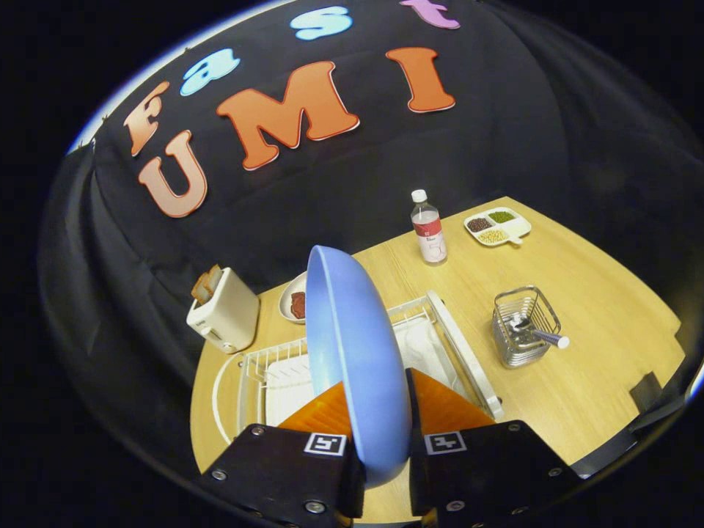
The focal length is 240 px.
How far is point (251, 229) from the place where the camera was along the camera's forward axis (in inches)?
28.16

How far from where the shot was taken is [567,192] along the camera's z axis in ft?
1.861

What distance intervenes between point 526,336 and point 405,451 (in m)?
0.309

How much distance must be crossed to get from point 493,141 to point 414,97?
30.3cm

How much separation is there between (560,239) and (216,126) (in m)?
0.982

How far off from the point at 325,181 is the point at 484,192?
0.521m

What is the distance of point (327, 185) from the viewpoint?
2.158 ft

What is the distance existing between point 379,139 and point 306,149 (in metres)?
0.204

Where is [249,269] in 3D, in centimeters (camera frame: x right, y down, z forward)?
(-36.5, 1.9, 80.0)

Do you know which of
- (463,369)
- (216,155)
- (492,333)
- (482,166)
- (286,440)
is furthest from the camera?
(482,166)

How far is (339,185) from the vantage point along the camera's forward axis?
2.166 feet

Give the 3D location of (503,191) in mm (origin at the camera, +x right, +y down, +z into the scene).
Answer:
(523, -304, 691)

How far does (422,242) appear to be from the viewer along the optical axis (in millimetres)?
500

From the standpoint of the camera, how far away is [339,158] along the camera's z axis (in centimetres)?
61.3

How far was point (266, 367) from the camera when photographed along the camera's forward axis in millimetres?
423

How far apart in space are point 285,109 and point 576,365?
881 mm

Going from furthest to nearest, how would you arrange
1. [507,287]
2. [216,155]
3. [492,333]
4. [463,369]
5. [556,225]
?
[216,155]
[556,225]
[507,287]
[492,333]
[463,369]

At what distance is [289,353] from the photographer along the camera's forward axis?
0.424 meters

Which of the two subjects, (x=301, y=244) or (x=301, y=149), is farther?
(x=301, y=244)

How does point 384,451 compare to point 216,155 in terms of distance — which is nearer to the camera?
point 384,451

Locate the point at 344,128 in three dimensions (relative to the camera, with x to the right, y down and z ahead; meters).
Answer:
(-0.035, -0.423, 0.558)

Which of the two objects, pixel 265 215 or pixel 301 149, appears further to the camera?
pixel 265 215

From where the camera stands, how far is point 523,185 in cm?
64.8
